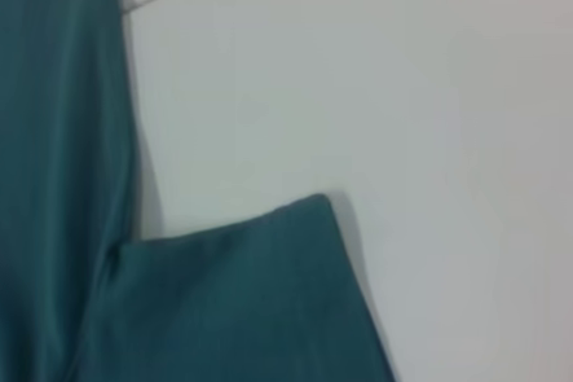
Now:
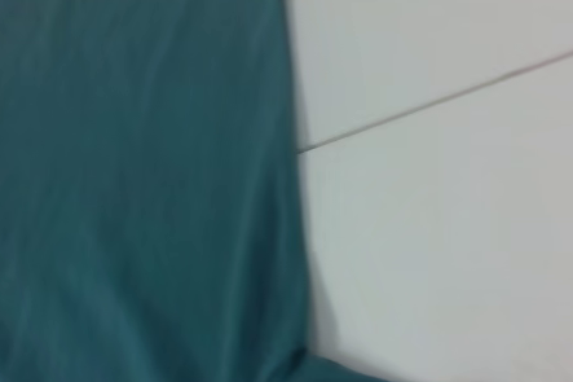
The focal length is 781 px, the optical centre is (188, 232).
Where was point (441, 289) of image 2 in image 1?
[292, 156]
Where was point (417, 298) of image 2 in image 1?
[265, 169]
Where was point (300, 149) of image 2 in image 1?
[125, 9]
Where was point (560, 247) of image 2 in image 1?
[422, 94]
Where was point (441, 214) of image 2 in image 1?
[288, 70]
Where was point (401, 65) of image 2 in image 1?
out of view
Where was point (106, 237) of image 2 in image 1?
out of view
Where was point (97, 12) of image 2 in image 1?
out of view
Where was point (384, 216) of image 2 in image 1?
[224, 79]
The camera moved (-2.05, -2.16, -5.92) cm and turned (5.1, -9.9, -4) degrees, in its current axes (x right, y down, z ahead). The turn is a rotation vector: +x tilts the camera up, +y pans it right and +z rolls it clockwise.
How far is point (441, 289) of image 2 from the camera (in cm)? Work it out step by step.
In image 1: (292, 156)
Lens distortion: small
Corrected for the turn = (292, 156) rotated by (-5.1, 9.9, 4) degrees = (436, 237)
Shift in y = 237 − 289 = -52 px
Pixels from centre = 237 − 232 = 5 px
Depth = (focal length × move down − pixels from centre × move ahead) ÷ shift = (781 × (-2.16) − 5 × (-5.92)) ÷ (-52) = (-1686.96 − (-29.6)) ÷ (-52) = -1657.36 ÷ (-52) = 31.9 cm
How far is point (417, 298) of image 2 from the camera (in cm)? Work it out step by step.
In image 1: (265, 169)
Lens distortion: small
Corrected for the turn = (265, 169) rotated by (-5.1, 9.9, 4) degrees = (407, 248)
Shift in y = 248 − 298 = -50 px
Pixels from centre = 248 − 232 = 16 px
Depth = (focal length × move down − pixels from centre × move ahead) ÷ shift = (781 × (-2.16) − 16 × (-5.92)) ÷ (-50) = (-1686.96 − (-94.72)) ÷ (-50) = -1592.24 ÷ (-50) = 31.8 cm
